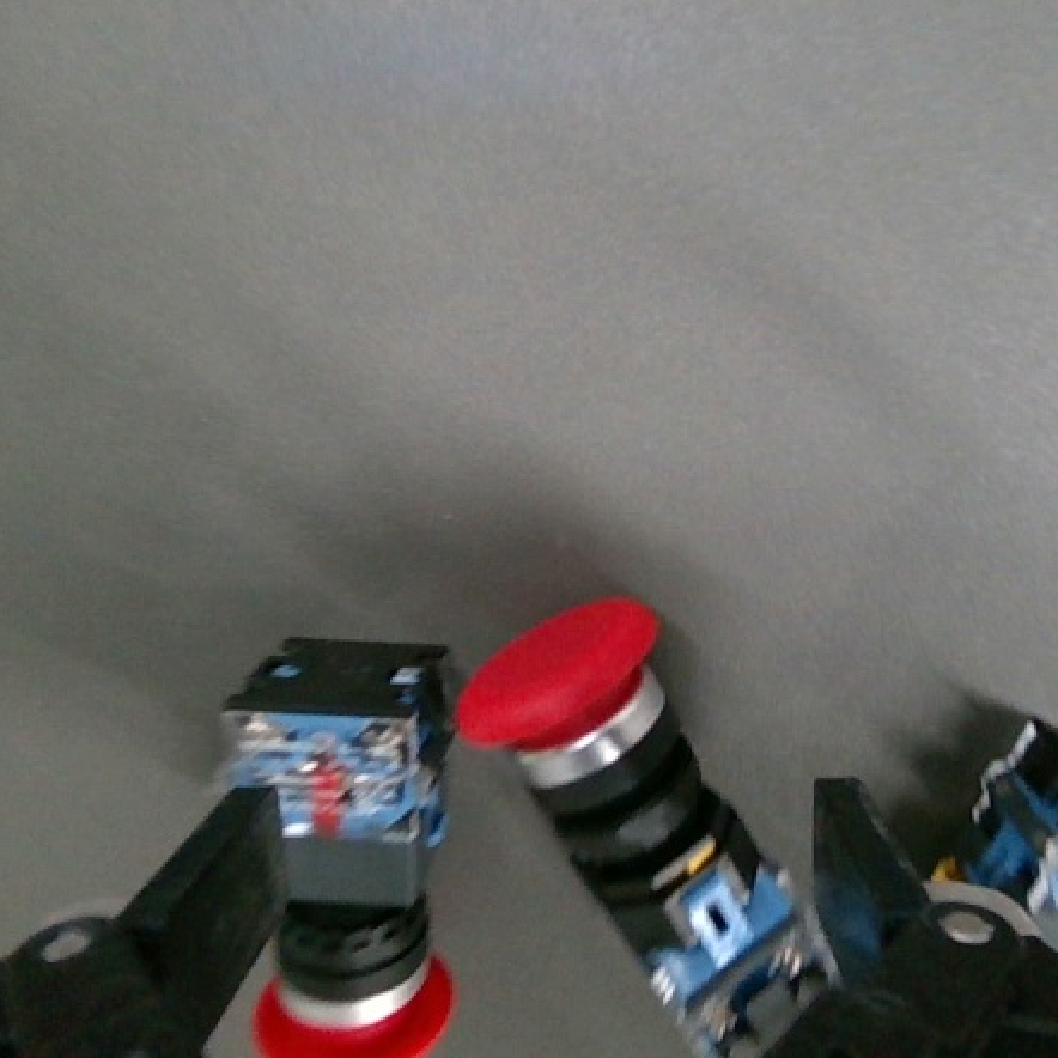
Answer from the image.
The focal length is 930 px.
The red button located at (x=568, y=673) is how far from the camera? I need it in centimetres. Write numbers in words. -> fifteen centimetres
How long is the red button located at (x=568, y=673) at its longest point? I need it in centimetres. Write numbers in words. -> four centimetres
